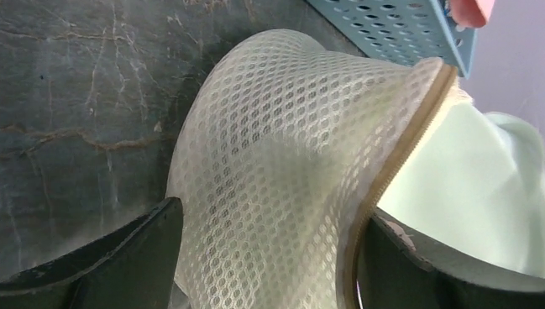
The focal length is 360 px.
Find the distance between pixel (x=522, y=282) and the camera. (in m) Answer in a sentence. I'd estimate 0.06 m.
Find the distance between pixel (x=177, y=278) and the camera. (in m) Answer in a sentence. I'd estimate 0.17 m.
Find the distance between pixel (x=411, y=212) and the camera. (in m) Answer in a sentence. I'd estimate 0.17 m.
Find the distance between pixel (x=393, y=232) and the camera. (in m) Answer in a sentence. I'd estimate 0.10 m.
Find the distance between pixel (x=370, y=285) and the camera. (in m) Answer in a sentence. I'd estimate 0.12 m.
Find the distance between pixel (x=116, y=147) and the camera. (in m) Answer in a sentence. I'd estimate 0.14 m.
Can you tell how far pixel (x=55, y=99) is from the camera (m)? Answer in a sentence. It's 0.12 m away.
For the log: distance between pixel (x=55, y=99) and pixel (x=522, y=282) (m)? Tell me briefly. Somewhere around 0.14 m.
